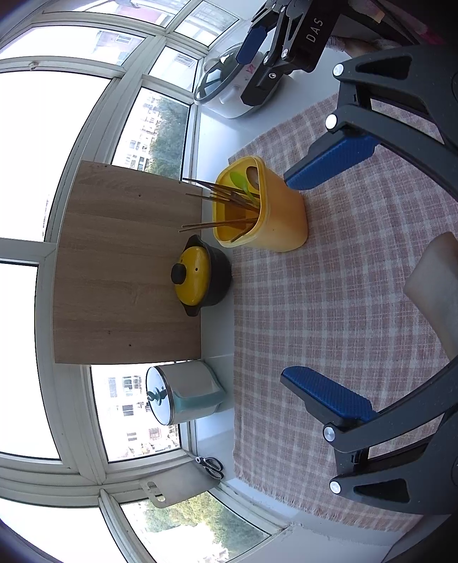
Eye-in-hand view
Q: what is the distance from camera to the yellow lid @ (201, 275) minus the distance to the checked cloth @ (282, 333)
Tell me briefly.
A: It's 7.7 centimeters farther away.
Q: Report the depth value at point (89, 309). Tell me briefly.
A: The camera is 44.6 centimeters from point (89, 309).
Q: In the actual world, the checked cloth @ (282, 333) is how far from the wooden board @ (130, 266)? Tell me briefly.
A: Looks like 40.2 centimeters.
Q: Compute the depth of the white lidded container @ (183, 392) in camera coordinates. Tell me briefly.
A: About 44.8 centimeters from the camera.
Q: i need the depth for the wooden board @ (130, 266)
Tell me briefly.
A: It's 52.4 centimeters away.
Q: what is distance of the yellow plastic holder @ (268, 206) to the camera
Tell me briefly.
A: I'd estimate 27.8 centimeters.
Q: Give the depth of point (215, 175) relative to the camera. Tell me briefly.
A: That's 62.4 centimeters.
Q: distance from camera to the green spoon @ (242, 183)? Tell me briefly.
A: Roughly 36.5 centimeters.
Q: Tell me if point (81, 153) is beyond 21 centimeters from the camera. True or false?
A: True.
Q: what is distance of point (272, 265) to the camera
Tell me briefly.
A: It's 43.5 centimeters away.
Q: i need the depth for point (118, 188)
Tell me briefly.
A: 51.7 centimeters or so.
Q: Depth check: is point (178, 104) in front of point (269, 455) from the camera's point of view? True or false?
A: False.
